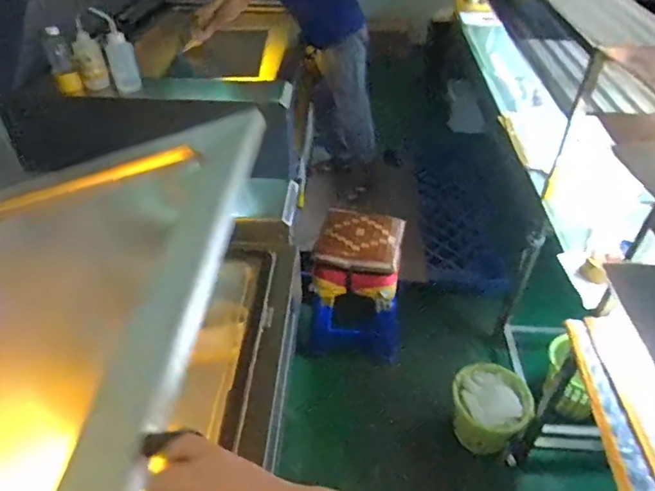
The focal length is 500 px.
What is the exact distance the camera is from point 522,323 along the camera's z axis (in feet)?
6.441

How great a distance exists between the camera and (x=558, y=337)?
70.55 inches

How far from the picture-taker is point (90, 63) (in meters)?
1.608

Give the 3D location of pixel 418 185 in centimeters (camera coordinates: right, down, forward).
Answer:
(53.0, -34.9, 288.5)

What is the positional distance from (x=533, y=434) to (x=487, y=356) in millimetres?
431

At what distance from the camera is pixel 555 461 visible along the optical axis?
176.7 centimetres

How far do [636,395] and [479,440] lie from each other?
59.8 centimetres

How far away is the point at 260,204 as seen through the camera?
1220 mm

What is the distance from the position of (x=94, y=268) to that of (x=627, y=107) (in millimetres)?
1804

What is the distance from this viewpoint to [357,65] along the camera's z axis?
94.39 inches

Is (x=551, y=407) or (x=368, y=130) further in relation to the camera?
(x=368, y=130)

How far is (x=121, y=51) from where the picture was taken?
5.139ft

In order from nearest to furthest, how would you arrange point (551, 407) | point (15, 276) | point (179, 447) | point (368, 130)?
1. point (179, 447)
2. point (15, 276)
3. point (551, 407)
4. point (368, 130)

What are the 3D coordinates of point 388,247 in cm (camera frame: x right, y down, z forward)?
(23.3, 0.9, 189.2)

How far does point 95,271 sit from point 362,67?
59.39 inches

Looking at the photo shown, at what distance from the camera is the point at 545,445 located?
5.713ft

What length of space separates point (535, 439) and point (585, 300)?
0.649m

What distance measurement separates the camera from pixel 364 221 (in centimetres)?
193.8

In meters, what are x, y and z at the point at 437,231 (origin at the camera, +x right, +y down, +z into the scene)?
(0.566, -0.071, 2.560)

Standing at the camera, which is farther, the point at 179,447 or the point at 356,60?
the point at 356,60

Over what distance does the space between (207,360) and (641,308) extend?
848mm

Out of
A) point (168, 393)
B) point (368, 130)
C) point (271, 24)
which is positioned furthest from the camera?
point (368, 130)

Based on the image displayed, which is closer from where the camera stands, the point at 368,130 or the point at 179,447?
the point at 179,447
